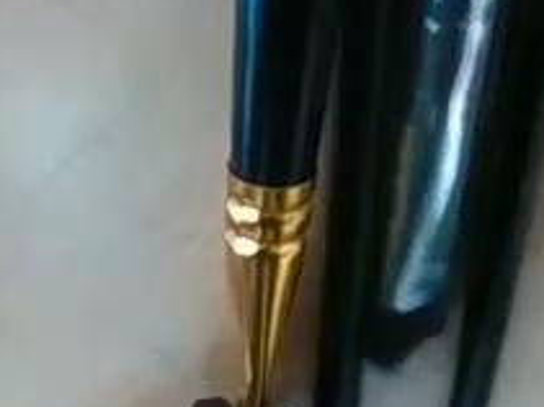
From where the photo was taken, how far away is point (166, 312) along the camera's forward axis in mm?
100

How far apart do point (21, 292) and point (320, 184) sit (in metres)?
0.038

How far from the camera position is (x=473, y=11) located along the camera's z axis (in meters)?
0.077

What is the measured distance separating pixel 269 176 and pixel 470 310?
30 mm

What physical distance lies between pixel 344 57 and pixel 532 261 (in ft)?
0.106

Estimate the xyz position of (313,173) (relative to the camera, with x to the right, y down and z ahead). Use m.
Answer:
(0.004, -0.003, 0.087)

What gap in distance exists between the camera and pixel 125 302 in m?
0.099

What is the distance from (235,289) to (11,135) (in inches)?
1.19

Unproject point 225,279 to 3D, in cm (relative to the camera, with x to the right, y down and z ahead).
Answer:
(-0.6, 0.9, 9.7)

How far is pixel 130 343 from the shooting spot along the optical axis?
0.103m

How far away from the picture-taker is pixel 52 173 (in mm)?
90

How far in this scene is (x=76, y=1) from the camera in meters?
0.079

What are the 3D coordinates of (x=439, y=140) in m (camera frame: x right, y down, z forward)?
(0.016, -0.006, 0.083)

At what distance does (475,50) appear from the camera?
79mm

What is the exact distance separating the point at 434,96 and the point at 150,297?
4.0cm

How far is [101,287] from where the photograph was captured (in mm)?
98

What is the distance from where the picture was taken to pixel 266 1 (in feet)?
0.250

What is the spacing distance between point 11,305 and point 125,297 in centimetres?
1.4
